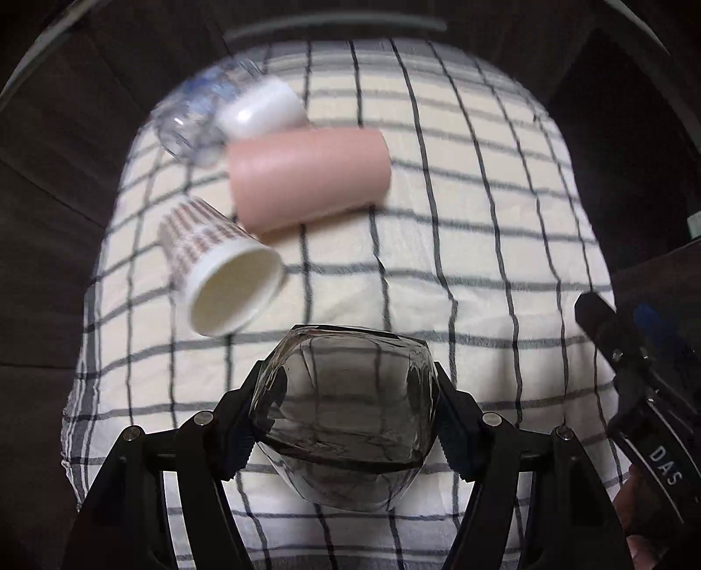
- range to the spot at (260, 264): 16.2 centimetres
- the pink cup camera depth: 15.5 centimetres
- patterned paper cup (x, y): (219, 268)
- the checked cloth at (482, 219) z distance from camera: 20.8 centimetres
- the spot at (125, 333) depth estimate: 19.4 centimetres
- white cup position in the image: (261, 110)
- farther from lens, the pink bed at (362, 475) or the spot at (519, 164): no pink bed in this image
